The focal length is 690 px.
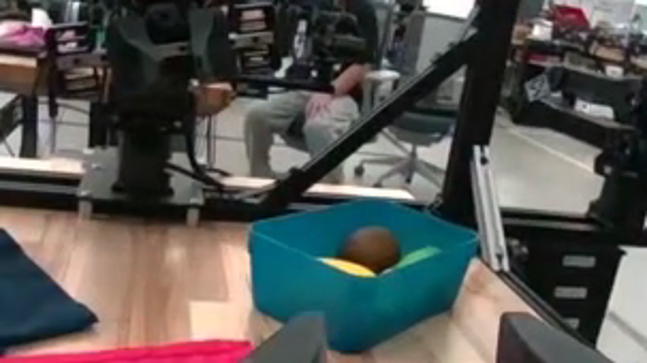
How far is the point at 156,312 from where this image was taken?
1.757ft

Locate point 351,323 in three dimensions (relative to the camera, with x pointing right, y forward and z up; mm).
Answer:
(21, 503, -104)

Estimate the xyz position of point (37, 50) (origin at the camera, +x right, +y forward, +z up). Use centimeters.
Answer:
(-72.0, 181.1, 32.9)

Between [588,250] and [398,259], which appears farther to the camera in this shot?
[588,250]

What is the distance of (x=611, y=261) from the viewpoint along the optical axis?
0.870 m

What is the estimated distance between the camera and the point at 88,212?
0.721 meters

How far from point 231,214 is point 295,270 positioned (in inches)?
10.36

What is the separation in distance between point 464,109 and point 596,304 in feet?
1.069

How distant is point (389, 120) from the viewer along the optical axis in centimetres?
77.0

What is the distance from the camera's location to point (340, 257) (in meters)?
0.635

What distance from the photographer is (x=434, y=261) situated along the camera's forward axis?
55.5cm

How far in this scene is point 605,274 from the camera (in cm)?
87.2

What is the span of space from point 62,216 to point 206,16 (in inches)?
9.74

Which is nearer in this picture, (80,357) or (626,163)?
(80,357)

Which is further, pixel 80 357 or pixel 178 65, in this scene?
pixel 178 65

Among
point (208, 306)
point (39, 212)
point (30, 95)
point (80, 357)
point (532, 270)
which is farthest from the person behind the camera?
point (30, 95)

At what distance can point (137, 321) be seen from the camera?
520 mm

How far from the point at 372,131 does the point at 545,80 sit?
0.417 metres

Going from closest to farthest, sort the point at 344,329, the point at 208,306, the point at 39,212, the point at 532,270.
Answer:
the point at 344,329, the point at 208,306, the point at 39,212, the point at 532,270

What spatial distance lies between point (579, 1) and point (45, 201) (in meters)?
4.676

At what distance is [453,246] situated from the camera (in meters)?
0.576

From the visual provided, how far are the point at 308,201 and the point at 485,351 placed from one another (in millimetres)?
334

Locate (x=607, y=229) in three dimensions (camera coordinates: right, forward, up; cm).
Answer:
(37.0, 87.7, -6.2)
